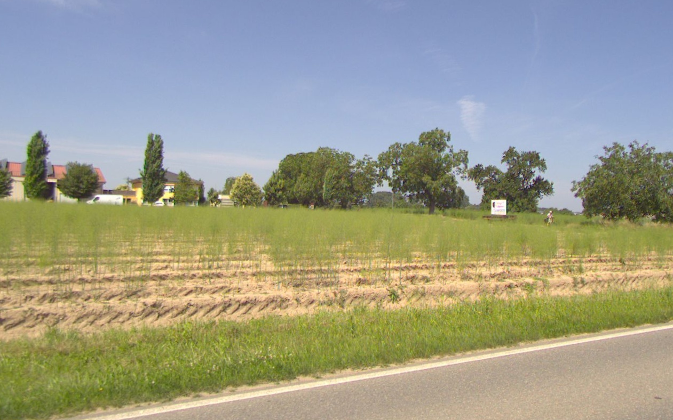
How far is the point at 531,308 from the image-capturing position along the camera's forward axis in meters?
8.39

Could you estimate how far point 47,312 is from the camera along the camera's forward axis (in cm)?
758

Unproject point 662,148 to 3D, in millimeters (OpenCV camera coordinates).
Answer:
(31023, -5626, 50334)

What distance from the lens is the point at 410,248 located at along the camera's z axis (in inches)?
530

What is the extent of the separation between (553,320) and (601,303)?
205 centimetres

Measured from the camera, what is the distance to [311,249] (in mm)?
12198

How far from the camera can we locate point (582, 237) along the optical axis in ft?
67.9

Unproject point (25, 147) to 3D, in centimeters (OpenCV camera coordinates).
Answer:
(-4606, -887, 7775)

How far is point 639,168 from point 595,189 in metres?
5.42

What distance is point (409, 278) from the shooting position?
44.4 ft

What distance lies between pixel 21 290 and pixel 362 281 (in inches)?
248

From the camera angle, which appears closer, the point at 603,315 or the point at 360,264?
the point at 603,315

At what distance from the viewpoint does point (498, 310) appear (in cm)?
813

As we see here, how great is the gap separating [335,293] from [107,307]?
4030 millimetres

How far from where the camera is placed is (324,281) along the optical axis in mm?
12250

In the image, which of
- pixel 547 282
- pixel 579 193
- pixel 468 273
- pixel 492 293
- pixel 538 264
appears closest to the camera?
pixel 492 293

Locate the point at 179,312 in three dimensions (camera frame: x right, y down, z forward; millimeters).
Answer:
(-2560, 1605, 8514)

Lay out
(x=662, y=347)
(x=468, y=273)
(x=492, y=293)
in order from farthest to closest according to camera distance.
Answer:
(x=468, y=273), (x=492, y=293), (x=662, y=347)

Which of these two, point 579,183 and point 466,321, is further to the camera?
point 579,183

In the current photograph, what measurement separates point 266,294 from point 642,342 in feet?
18.9

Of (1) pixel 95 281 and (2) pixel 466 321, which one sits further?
(1) pixel 95 281

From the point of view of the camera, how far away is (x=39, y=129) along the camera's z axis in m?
79.1

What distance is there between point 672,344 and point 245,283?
7785 millimetres
